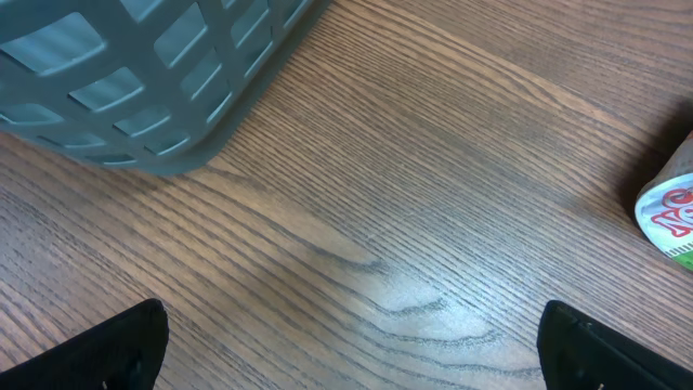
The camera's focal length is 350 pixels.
The lateral shift required before the jaws line up with the basket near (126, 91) is 3.1 inches left.
Looking through the wrist camera, the vertical separation between the gripper's forward line and the basket is 2.0 inches up.
Measured along the approach axis, the fingertips are short of the basket by 2.3 inches.
